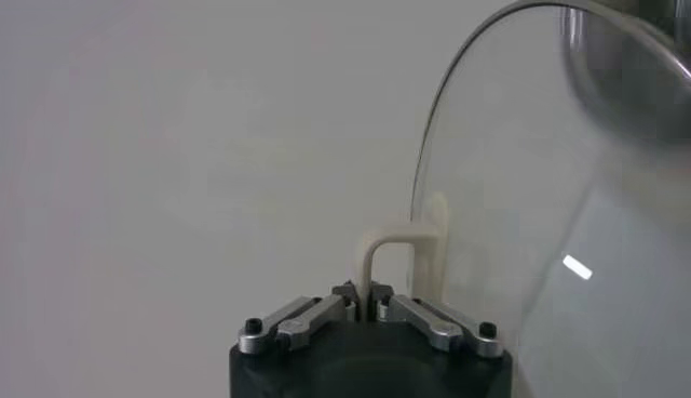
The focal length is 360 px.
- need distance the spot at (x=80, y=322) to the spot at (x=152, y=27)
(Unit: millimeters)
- 544 mm
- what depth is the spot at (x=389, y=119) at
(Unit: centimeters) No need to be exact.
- 56 cm
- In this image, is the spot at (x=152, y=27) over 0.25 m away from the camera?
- Yes
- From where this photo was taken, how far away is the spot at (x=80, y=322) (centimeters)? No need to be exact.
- 65 cm
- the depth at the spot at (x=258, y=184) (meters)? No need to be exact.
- 0.59 m
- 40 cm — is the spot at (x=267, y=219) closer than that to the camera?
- No
